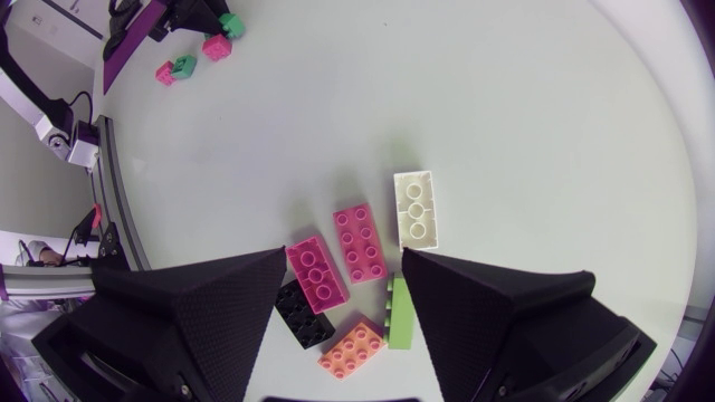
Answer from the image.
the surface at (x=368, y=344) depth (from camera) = 18.9 cm.
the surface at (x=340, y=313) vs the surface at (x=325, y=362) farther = The surface at (x=340, y=313).
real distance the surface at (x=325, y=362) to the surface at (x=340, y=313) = 5.0 cm.
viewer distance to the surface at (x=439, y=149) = 22.3 cm.
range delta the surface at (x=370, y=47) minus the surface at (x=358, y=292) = 3.5 cm.
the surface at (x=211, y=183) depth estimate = 26.5 cm.
